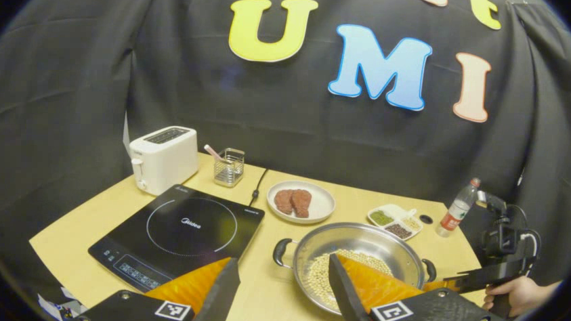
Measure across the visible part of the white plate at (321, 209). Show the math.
Physical size ≈ 21.6 cm
Opposite edges: (267, 202), (334, 202)
Size in the image = 334 - 267 = 67 px
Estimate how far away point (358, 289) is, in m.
0.10
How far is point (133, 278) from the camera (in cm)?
24.8
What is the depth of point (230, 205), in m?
0.54
